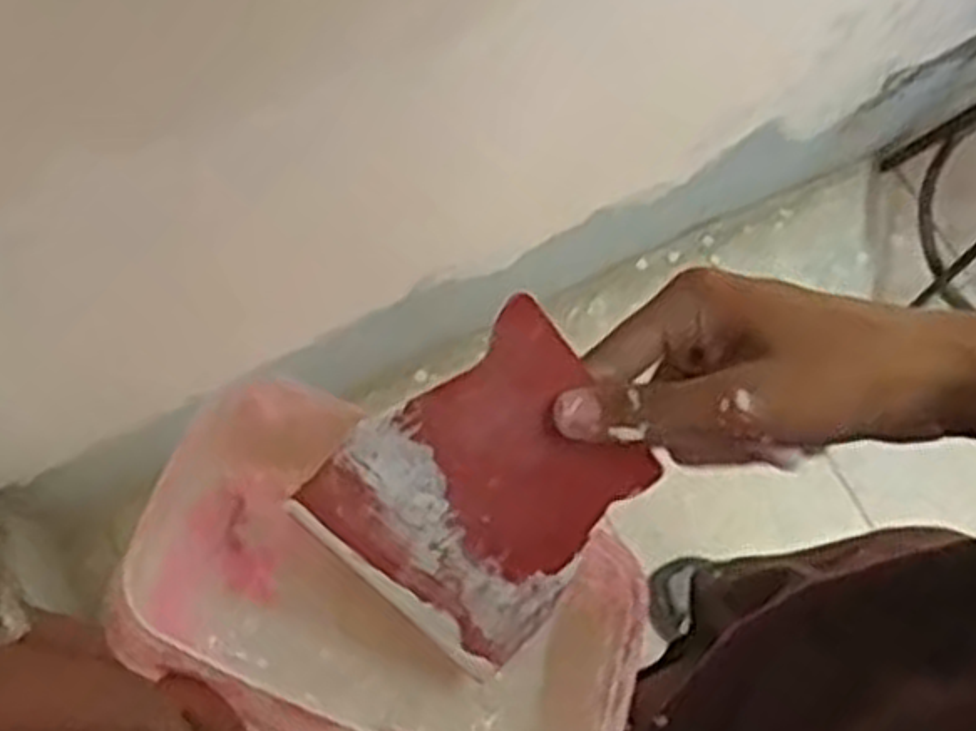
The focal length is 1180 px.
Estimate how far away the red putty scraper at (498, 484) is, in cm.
41.6
